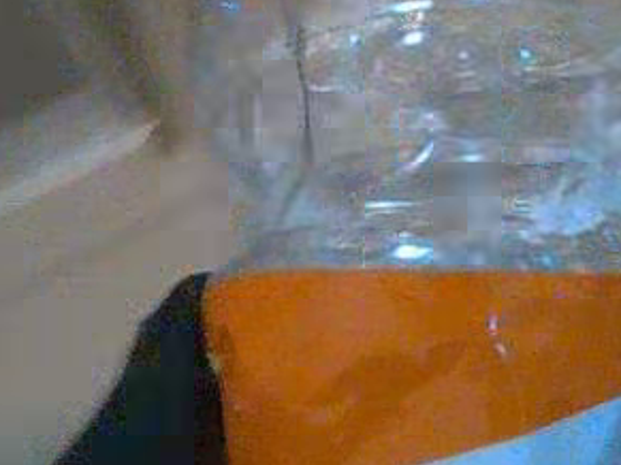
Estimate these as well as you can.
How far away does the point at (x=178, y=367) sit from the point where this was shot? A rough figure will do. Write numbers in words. Eight centimetres.
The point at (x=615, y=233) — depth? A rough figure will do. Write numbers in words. Eight centimetres.
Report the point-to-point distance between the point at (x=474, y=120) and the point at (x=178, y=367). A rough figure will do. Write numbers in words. Four centimetres.
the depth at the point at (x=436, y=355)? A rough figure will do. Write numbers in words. Seven centimetres.
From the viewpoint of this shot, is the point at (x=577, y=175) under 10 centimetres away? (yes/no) Yes.
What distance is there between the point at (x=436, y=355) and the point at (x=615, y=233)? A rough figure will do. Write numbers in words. Two centimetres.
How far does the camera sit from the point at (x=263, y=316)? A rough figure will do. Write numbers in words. Seven centimetres.
